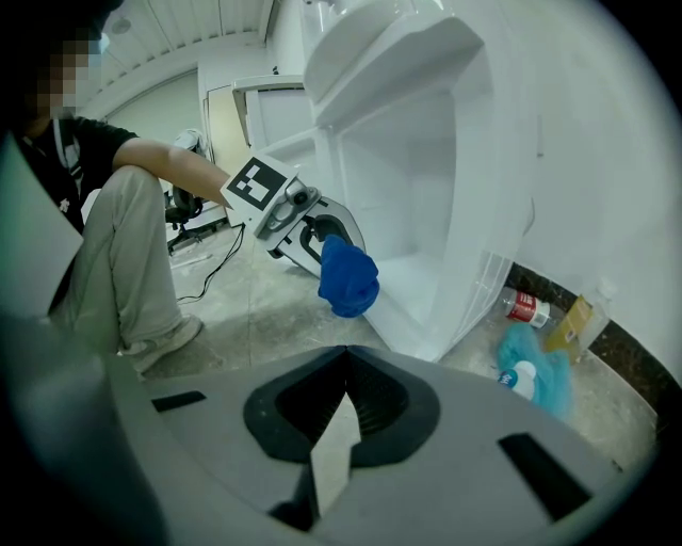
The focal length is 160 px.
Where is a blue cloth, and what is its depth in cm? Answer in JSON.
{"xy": [348, 285], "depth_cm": 16.2}
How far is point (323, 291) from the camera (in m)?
0.174
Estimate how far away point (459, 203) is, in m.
0.120
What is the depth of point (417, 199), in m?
0.349
